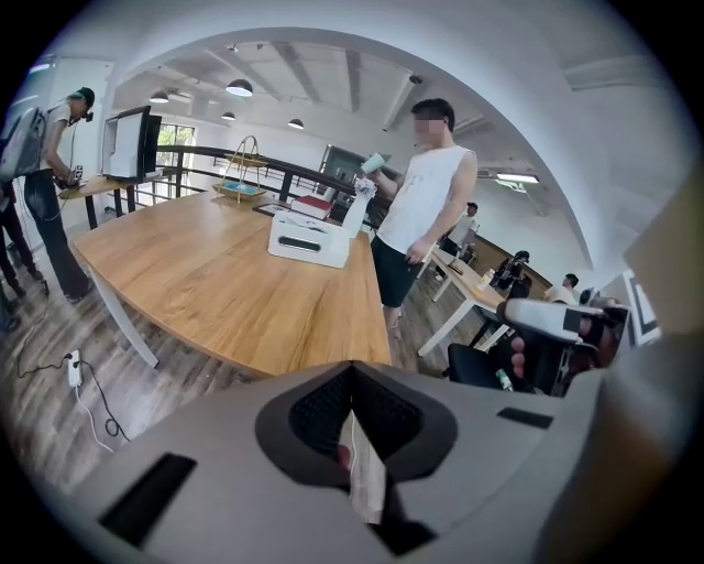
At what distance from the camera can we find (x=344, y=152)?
16.526 feet

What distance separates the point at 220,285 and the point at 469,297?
134.7 cm

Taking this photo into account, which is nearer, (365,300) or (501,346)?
(365,300)

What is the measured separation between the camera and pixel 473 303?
40.39 inches

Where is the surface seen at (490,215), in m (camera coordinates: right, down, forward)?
(4.179, -2.003, 3.962)

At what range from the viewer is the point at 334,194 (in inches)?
201.24

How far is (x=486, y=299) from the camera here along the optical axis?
103.5cm

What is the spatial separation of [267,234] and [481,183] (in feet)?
20.667

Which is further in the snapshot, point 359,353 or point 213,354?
point 359,353

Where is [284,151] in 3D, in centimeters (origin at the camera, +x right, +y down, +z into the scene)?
(-238.3, -459.3, 472.6)

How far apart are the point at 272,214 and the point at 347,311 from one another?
0.608 meters

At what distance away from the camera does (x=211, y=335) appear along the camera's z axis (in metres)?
0.212

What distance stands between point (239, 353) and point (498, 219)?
236.79 inches

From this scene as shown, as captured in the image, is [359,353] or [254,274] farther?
[254,274]

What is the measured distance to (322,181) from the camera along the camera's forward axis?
1.103m

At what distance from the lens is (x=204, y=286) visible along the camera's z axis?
27.1 centimetres

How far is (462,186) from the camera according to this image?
0.640m

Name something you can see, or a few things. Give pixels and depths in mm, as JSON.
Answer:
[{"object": "holder", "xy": [308, 238], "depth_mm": 451}]
